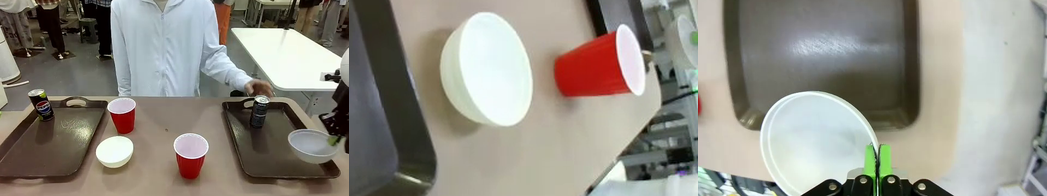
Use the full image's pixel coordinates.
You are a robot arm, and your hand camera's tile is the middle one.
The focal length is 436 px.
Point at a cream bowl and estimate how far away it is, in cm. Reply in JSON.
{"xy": [489, 68], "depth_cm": 43.5}
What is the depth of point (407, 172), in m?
0.37
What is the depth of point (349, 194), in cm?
33.0
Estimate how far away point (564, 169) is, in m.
0.59
